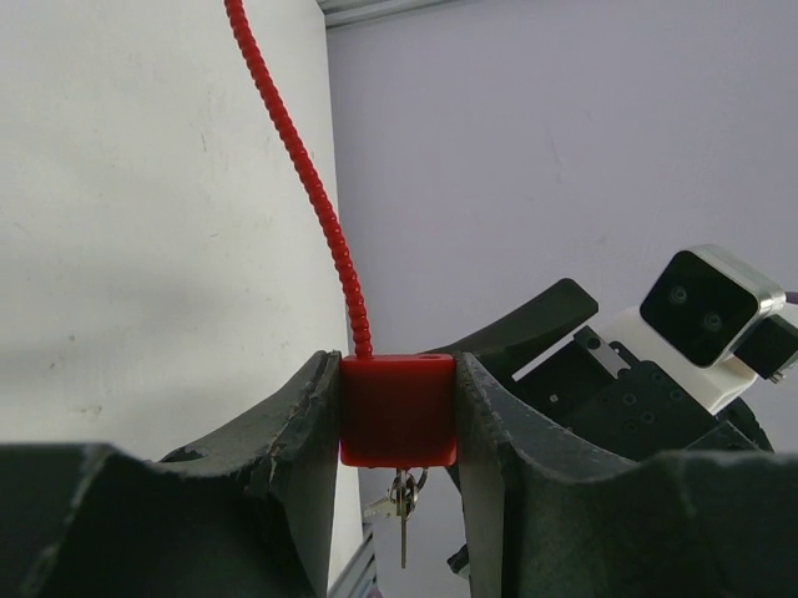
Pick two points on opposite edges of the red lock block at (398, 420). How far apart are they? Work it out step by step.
Physical size ≈ 3.2 cm
Edge pixels: (398, 355), (398, 467)
Size in pixels = 467 - 355 = 112 px
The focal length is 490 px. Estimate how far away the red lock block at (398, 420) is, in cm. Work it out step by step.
Distance from the camera = focal length × physical size / size in pixels = 490 × 3.2 / 112 = 14.0 cm
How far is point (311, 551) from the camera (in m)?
0.093
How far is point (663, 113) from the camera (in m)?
0.605
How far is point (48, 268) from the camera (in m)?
0.229
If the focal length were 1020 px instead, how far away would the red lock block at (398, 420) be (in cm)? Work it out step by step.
Distance from the camera = focal length × physical size / size in pixels = 1020 × 3.2 / 112 = 29.1 cm
